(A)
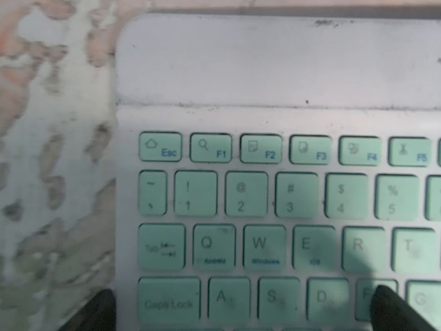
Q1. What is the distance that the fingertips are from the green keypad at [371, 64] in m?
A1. 0.080 m.

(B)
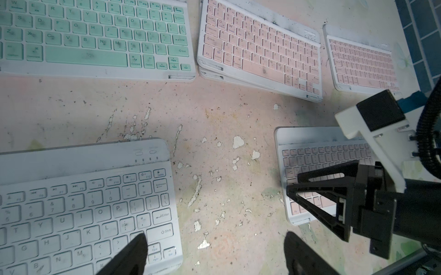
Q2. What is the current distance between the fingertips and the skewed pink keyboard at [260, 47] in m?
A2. 0.272 m.

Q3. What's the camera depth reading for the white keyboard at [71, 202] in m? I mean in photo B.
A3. 0.164 m.

